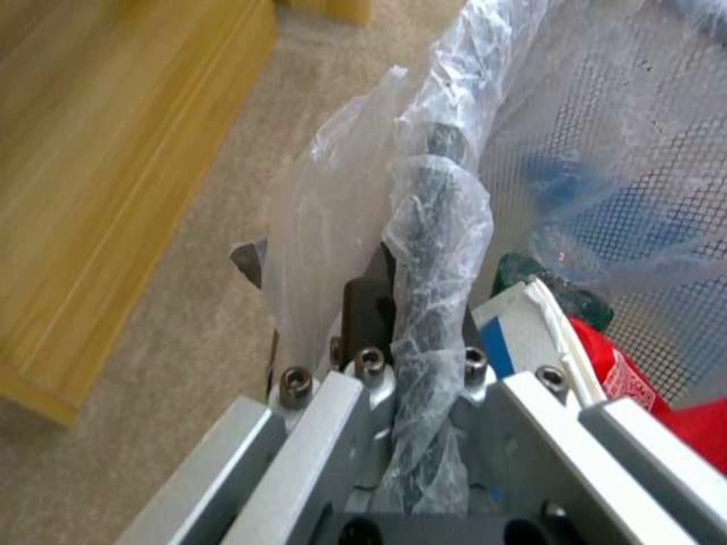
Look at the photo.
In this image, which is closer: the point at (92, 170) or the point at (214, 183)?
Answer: point at (92, 170)
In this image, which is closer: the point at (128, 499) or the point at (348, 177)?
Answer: point at (348, 177)
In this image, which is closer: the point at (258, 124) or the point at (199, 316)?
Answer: point at (199, 316)
